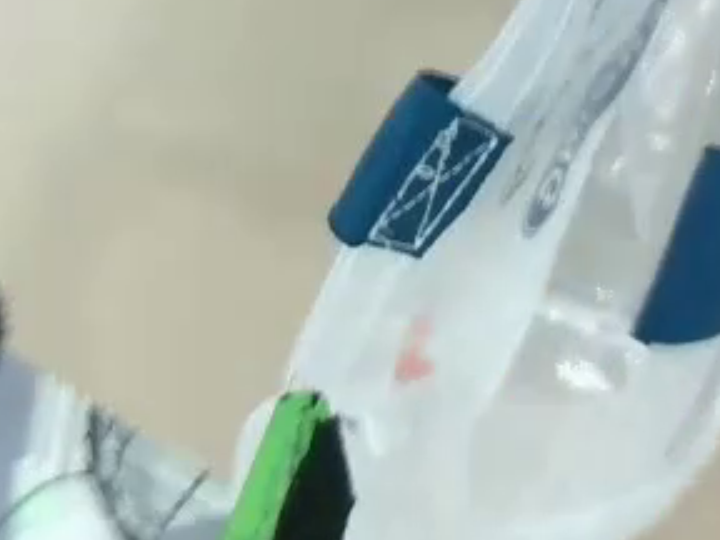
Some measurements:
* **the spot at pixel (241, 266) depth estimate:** 529 mm
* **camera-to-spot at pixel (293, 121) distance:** 513 mm
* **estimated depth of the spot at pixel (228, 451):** 534 mm
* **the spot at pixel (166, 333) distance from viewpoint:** 553 mm
